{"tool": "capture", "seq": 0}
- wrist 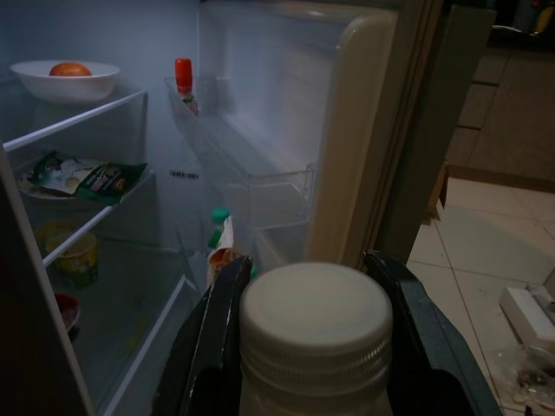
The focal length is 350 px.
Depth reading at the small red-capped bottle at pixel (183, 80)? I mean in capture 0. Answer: 603mm
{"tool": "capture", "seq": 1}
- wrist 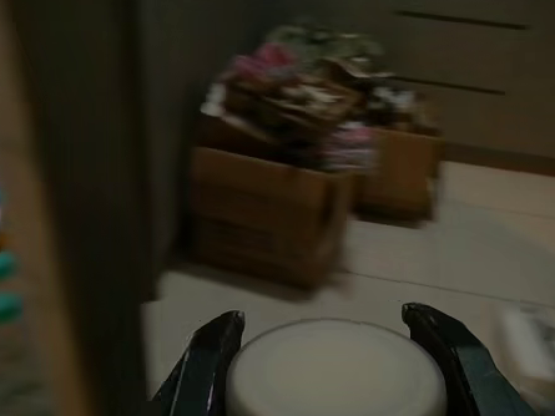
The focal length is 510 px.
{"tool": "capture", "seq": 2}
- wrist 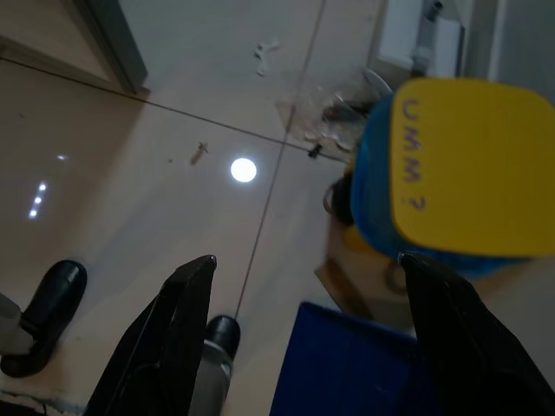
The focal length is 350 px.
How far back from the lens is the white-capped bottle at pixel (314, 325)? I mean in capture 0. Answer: 72mm
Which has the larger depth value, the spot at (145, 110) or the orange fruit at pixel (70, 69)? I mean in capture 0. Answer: the spot at (145, 110)
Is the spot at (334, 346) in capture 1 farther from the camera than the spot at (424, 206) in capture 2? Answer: nope
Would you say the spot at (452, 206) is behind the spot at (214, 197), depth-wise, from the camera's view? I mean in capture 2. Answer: nope
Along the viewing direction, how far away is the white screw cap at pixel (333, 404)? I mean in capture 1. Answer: 72mm
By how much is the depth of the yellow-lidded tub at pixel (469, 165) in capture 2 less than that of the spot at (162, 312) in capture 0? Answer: 299mm
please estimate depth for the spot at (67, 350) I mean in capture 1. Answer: 442mm
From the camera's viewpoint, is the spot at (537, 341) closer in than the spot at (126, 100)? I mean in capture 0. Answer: nope
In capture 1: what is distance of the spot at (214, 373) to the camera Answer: 77mm
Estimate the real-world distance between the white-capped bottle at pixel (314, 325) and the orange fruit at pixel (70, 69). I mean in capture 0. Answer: 669mm
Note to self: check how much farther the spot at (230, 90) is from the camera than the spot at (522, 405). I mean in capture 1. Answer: 1211mm
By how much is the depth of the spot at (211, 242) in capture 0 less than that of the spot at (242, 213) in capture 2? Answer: 139mm
